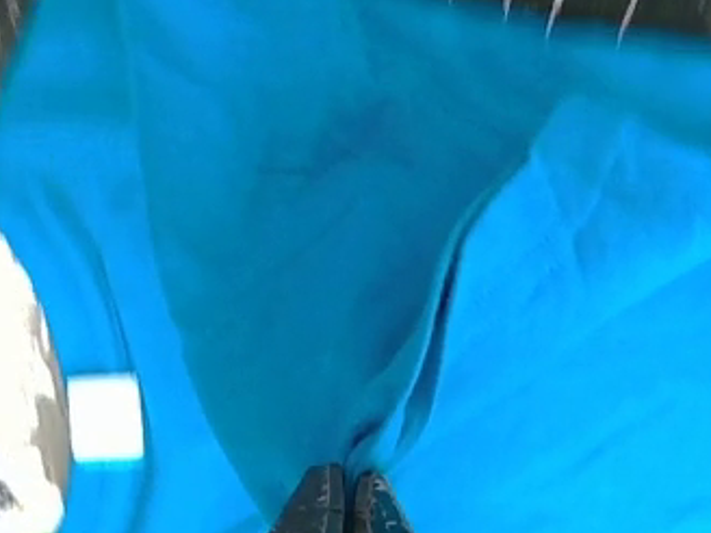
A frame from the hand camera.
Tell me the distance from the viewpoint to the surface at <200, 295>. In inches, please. About 10.9 in
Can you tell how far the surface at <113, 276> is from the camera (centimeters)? About 27.9 cm
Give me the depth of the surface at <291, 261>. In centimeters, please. About 27.5 cm
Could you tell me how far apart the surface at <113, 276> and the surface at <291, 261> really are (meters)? About 0.059 m
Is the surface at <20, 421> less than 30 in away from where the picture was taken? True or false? True
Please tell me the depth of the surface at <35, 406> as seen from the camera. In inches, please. About 11.4 in
